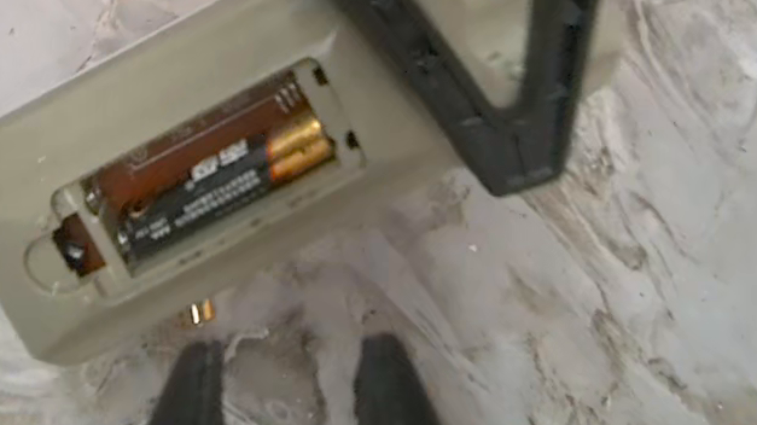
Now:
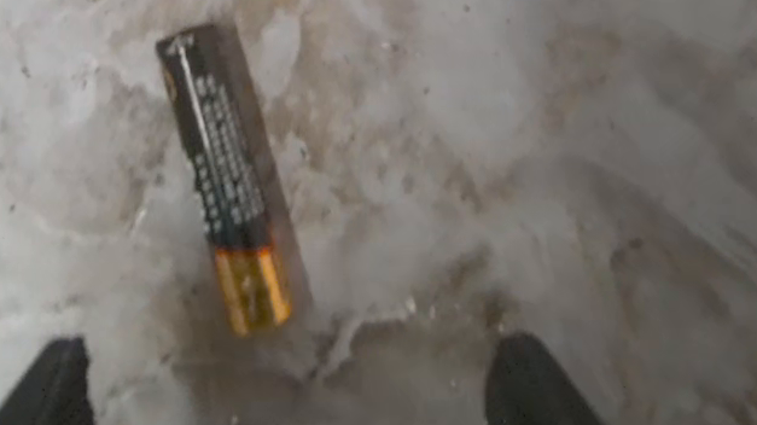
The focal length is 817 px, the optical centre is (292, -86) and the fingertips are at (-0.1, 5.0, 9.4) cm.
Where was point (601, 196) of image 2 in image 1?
[358, 285]
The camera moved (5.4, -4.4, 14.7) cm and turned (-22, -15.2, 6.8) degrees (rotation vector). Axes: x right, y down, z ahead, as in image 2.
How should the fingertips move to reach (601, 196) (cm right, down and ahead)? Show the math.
Match in image 1: (358, 285)
Lens distortion: small, but non-square pixels can throw off triangulation
Depth ≈ 13.8 cm
Right of the camera ≈ 5.2 cm
Down from the camera ≈ 4.5 cm
Offset = (right, down, depth) - fingertips = (5.2, 4.5, 13.8) - (-0.1, 5.0, 9.4) = (5.3, -0.5, 4.4) cm
If I closed now, would that point be between the fingertips? no
